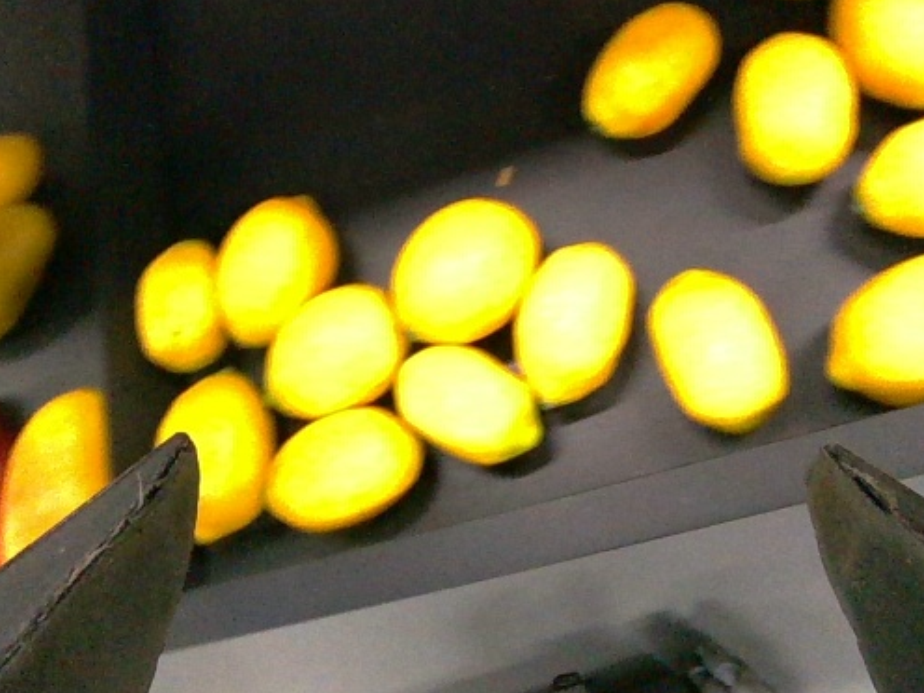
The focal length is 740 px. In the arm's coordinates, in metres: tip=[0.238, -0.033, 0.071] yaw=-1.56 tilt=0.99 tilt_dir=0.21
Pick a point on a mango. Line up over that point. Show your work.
Mango: at (56, 468)
Spot straight below the gripper: (626, 591)
Gap right in the image ≈ -0.282 m
Gap up in the image ≈ 0.058 m
Image right, in the arm's axes = (cos(yaw), sin(yaw)) = (cos(-1.56), sin(-1.56)) = (0.011, -1.000)
Image up, in the arm's axes = (-sin(yaw), cos(yaw)) = (1.000, 0.011)
Move = gap right · image right + gap up · image up = -0.282 · (0.011, -1.000) + 0.058 · (1.000, 0.011) = (0.055, 0.283) m
Goal = tip + move = (0.238, -0.033) + (0.055, 0.283) = (0.293, 0.250) m
Distance to move = √(0.055² + 0.283²) = 0.288 m
Lined up to begin with (within 0.02 m)? 0.288 ≥ 0.02, so no
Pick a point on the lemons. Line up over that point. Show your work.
Lemons: at (464, 269)
Spot straight below the gripper: (626, 591)
Gap right in the image ≈ -0.061 m
Gap up in the image ≈ 0.145 m
Image right, in the arm's axes = (cos(yaw), sin(yaw)) = (cos(-1.56), sin(-1.56)) = (0.011, -1.000)
Image up, in the arm's axes = (-sin(yaw), cos(yaw)) = (1.000, 0.011)
Move = gap right · image right + gap up · image up = -0.061 · (0.011, -1.000) + 0.145 · (1.000, 0.011) = (0.144, 0.063) m
Goal = tip + move = (0.238, -0.033) + (0.144, 0.063) = (0.382, 0.030) m
Distance to move = √(0.144² + 0.063²) = 0.157 m
Lined up to begin with (within 0.02 m)? 0.157 ≥ 0.02, so no
